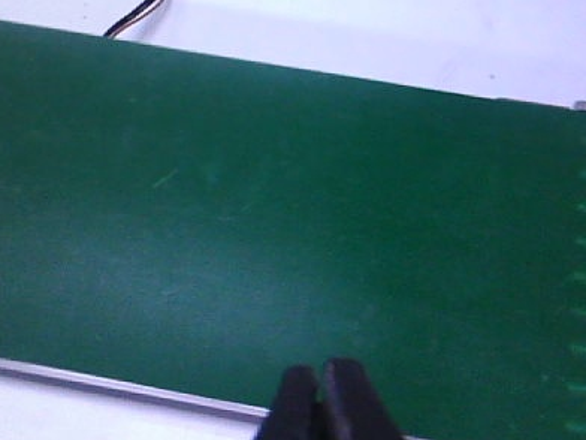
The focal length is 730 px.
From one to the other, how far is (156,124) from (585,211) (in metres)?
0.18

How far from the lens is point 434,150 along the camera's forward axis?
1.013 feet

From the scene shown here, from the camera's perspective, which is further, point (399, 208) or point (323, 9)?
point (323, 9)

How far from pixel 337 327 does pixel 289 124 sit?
90mm

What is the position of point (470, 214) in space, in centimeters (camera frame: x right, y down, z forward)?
(7.2, -0.2, 29.9)

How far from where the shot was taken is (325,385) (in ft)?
0.34

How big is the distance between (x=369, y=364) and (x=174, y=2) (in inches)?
9.80

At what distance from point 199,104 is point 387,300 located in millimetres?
118

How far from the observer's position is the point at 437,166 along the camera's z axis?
1.006 feet

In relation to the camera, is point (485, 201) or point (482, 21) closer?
point (485, 201)

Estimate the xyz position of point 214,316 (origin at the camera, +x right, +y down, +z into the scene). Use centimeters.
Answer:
(-3.1, 3.8, 28.9)

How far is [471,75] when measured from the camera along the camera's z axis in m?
0.40

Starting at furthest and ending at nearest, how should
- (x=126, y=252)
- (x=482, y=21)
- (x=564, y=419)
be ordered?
(x=482, y=21) → (x=126, y=252) → (x=564, y=419)

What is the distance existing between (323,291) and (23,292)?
0.12m

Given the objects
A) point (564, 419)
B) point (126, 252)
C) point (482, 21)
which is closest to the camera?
point (564, 419)

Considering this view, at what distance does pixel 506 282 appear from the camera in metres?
0.29

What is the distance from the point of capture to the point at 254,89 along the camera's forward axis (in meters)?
0.32

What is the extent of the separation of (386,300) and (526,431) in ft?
0.23

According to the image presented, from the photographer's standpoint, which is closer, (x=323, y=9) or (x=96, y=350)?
(x=96, y=350)

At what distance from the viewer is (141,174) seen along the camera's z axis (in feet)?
1.02

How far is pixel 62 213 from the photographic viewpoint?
0.31 m

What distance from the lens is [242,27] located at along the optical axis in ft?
1.36

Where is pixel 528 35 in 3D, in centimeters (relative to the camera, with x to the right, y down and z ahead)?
(13.1, -10.2, 40.6)
